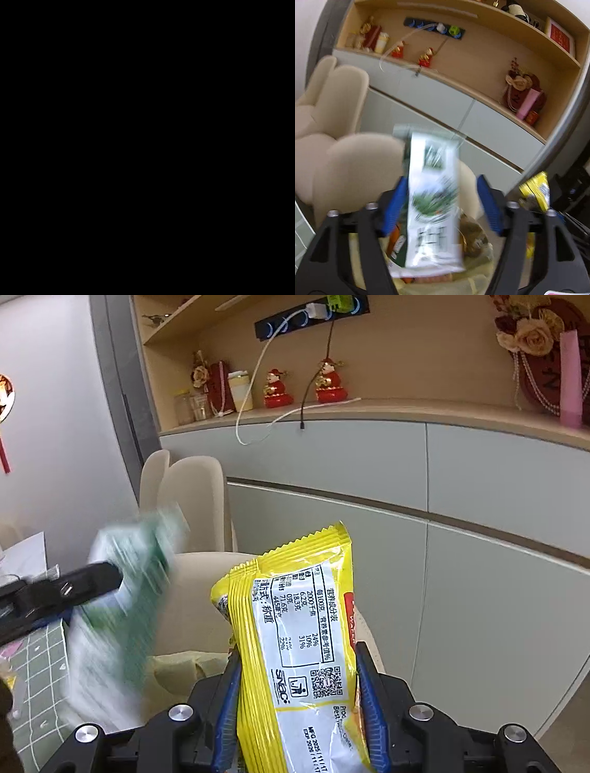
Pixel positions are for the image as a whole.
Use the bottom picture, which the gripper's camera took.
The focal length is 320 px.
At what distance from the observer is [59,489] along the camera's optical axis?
1.746m

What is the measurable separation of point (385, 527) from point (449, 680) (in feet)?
1.444

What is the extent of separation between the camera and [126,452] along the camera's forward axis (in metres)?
1.910

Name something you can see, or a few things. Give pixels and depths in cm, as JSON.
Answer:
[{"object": "blurred green packet", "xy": [122, 618], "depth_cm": 18.0}, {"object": "wooden shelf", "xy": [438, 415], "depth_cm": 49.3}, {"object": "yellow snack packet", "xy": [299, 680], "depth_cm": 9.6}]

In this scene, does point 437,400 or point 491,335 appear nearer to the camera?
point 491,335

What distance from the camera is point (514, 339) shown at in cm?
47.5

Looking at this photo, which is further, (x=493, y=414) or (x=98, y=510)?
(x=98, y=510)

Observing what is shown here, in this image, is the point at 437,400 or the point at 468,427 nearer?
the point at 468,427

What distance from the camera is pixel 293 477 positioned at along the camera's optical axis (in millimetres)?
838

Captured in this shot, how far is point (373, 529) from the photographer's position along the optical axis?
2.338ft

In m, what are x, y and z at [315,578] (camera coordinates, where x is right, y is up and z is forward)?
(0.007, -0.016, 0.113)

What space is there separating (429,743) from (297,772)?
0.043 metres

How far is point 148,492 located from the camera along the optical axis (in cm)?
133.6

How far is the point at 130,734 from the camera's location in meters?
0.066

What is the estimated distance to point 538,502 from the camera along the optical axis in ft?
1.366

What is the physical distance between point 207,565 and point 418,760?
0.295 m

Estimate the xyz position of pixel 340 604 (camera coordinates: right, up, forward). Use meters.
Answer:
(0.015, -0.024, 0.107)

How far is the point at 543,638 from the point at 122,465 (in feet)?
7.949
